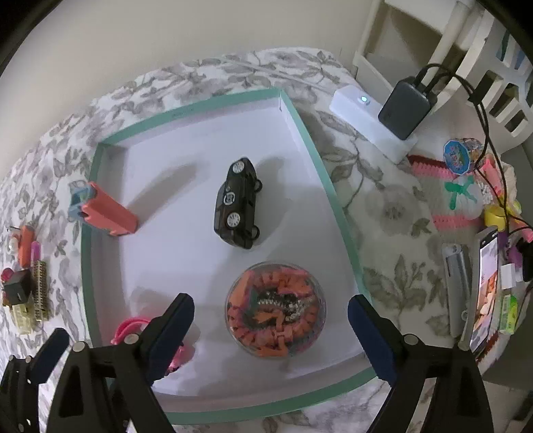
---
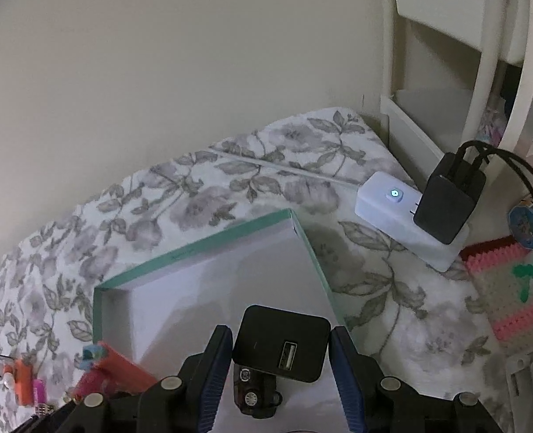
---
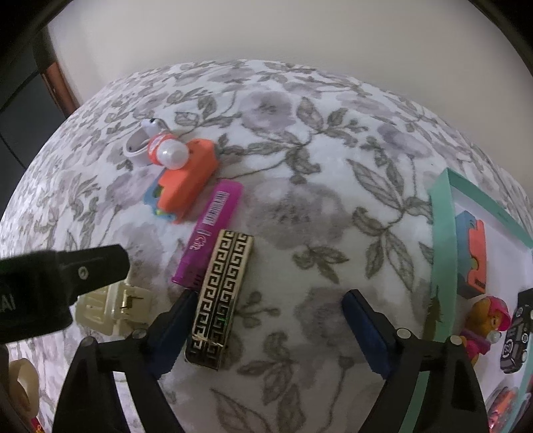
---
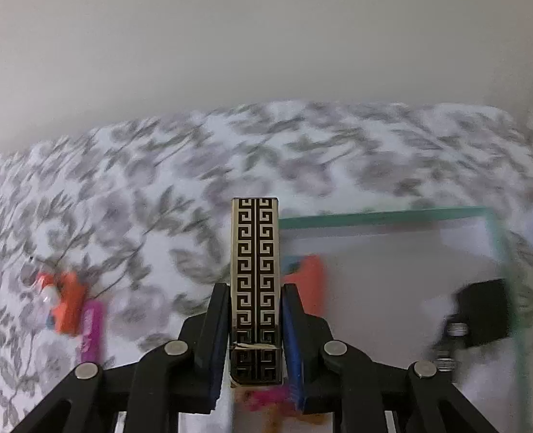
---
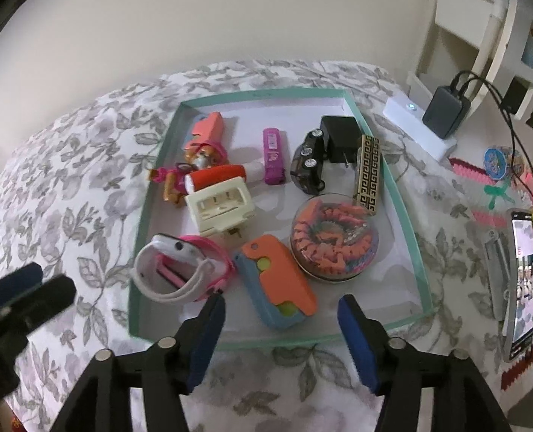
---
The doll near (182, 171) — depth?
20.3 centimetres.

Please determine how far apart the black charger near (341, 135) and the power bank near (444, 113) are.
15.0 centimetres.

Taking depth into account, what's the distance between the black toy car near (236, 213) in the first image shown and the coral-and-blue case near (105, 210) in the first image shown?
10.7 centimetres.

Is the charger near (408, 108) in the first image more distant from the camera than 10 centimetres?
Yes.

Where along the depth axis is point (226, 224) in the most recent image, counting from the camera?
18.2 centimetres.

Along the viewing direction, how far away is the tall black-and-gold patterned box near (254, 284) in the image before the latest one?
11.6 centimetres.

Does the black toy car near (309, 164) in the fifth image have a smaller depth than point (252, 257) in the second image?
Yes.

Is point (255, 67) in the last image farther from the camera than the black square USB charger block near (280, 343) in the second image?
Yes.

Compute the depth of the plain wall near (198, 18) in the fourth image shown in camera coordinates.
32.5 centimetres.

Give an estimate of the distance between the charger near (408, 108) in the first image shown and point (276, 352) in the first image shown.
24.9 centimetres.

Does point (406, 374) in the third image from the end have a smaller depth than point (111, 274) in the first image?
Yes.

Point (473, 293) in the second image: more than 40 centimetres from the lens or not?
No.

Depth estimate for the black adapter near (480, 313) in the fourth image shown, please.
17.9 centimetres.

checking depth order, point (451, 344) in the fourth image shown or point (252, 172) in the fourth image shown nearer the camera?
Point (451, 344) in the fourth image shown.

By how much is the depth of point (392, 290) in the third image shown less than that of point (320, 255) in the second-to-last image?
14.6 centimetres.

